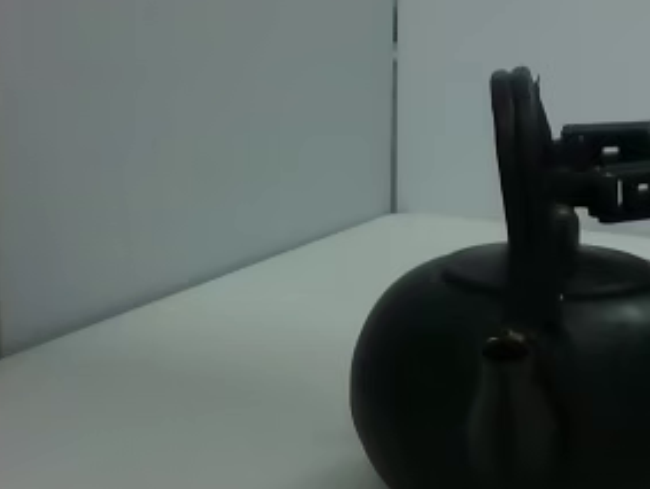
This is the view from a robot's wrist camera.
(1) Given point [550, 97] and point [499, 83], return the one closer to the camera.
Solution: Point [499, 83].
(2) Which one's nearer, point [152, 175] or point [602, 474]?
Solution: Point [602, 474].
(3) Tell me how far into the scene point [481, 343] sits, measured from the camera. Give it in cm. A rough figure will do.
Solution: 45 cm.
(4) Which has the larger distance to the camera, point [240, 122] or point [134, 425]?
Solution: Point [240, 122].
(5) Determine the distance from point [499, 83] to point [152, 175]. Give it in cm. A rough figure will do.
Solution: 35 cm.
